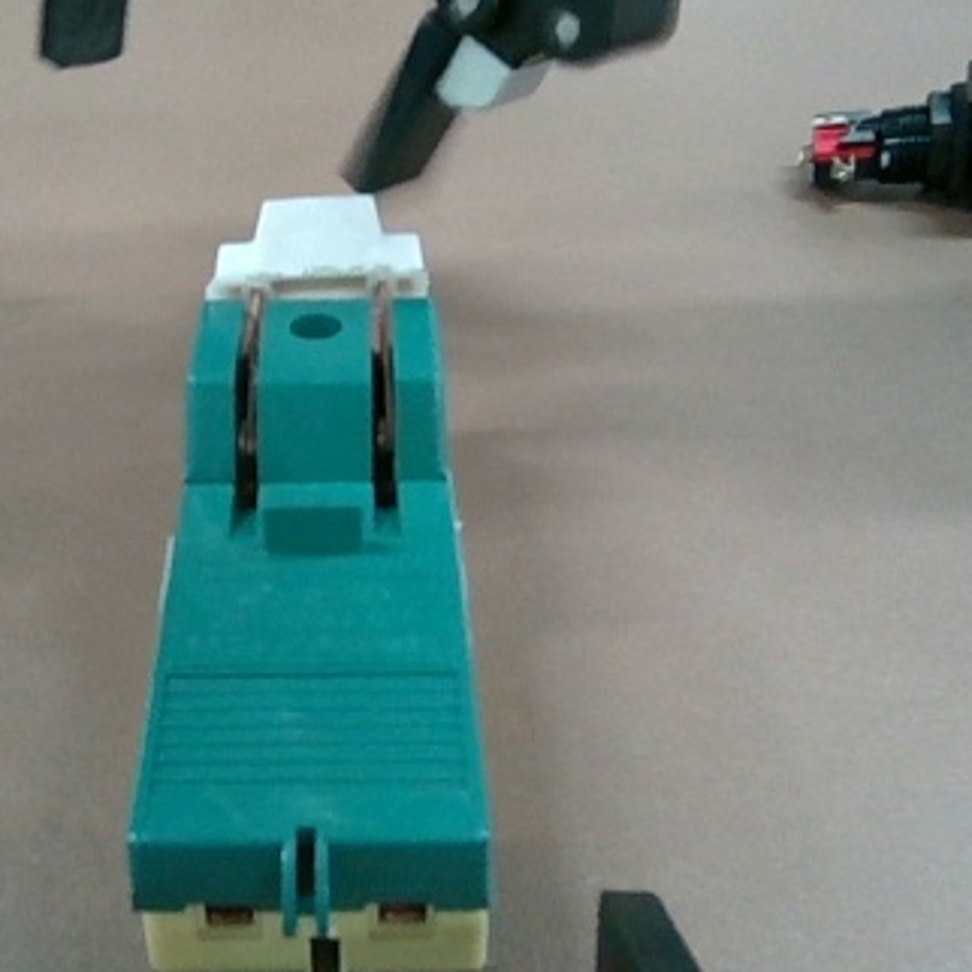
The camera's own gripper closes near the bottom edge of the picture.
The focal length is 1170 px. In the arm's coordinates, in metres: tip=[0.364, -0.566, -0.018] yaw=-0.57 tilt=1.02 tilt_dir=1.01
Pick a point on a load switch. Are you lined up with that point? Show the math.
Load switch: at (318, 623)
Where the gripper would land if it went straight down: (252, 959)
Offset right in the picture ≈ 0.010 m
Offset up in the picture ≈ 0.024 m
Picture right, in the arm's axes = (cos(yaw), sin(yaw)) = (cos(-0.57), sin(-0.57)) = (0.842, -0.540)
Picture up, in the arm's axes = (-sin(yaw), cos(yaw)) = (0.540, 0.842)
Move = offset right * picture right + offset up * picture up = 0.010 * (0.842, -0.540) + 0.024 * (0.540, 0.842) = (0.021, 0.015) m
Target = tip + move = (0.364, -0.566) + (0.021, 0.015) = (0.385, -0.551) m
Distance to move = sqrt(0.021^2 + 0.015^2) = 0.026 m
Lined up (within 0.02 m)? 0.026 >= 0.02, so no
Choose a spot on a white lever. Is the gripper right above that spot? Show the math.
White lever: at (324, 246)
Where the gripper would land if it went straight down: (252, 959)
Offset right in the picture ≈ 0.012 m
Offset up in the picture ≈ 0.106 m
Picture right, in the arm's axes = (cos(yaw), sin(yaw)) = (cos(-0.57), sin(-0.57)) = (0.842, -0.540)
Picture up, in the arm's axes = (-sin(yaw), cos(yaw)) = (0.540, 0.842)
Move = offset right * picture right + offset up * picture up = 0.012 * (0.842, -0.540) + 0.106 * (0.540, 0.842) = (0.067, 0.083) m
Target = tip + move = (0.364, -0.566) + (0.067, 0.083) = (0.431, -0.483) m
Distance to move = sqrt(0.067^2 + 0.083^2) = 0.107 m
Lined up (within 0.02 m)? 0.107 >= 0.02, so no
